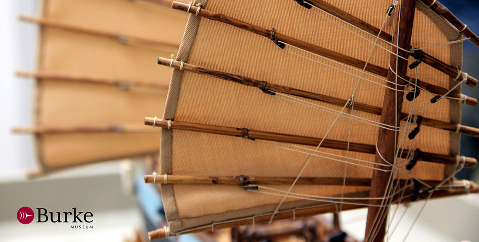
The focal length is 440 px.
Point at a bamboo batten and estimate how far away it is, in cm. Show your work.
Location: (264, 179)
Edges: (144, 179), (439, 182)
Size in pixels = √((439 − 144)² + (182 − 179)²) = 295 px
True size ≈ 20.0 cm
Depth = focal length × true size ÷ size in pixels = 440 × 20.0 ÷ 295 = 29.8 cm
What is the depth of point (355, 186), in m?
0.320
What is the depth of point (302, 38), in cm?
28.7
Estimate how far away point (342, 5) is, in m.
0.287
